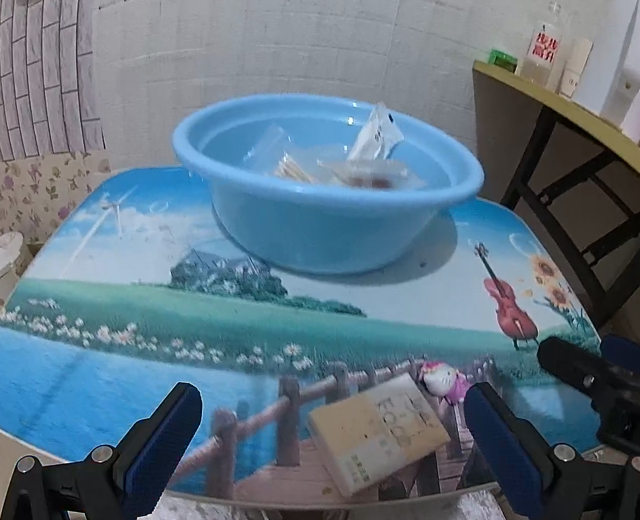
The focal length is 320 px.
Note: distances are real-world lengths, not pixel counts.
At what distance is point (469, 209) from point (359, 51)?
1.425ft

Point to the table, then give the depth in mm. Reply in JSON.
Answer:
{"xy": [74, 387], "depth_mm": 148}

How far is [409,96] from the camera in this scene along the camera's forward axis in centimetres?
63.0

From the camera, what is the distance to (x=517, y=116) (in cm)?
62.1

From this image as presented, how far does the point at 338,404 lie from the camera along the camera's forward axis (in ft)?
0.482

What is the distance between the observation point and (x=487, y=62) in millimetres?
544

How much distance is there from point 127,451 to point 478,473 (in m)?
0.180

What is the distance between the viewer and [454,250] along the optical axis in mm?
305

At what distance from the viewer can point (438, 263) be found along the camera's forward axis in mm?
284

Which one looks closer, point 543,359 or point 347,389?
point 543,359

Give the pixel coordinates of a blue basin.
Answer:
(327,213)

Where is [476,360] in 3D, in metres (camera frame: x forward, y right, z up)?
(0.202, 0.114, -0.071)

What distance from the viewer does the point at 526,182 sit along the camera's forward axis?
615 mm

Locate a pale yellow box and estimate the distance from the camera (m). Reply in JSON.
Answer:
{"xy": [379, 432], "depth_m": 0.136}

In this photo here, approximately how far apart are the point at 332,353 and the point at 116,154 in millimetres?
840

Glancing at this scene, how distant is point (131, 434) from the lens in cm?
6.8

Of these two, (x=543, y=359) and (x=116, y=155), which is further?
(x=116, y=155)

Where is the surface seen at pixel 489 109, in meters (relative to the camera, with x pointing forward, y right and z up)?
(0.623, 0.398, 0.374)

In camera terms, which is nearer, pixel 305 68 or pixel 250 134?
pixel 250 134

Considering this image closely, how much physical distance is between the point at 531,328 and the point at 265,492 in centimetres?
25.1

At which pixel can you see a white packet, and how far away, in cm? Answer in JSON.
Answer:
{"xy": [377, 134], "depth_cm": 29.3}
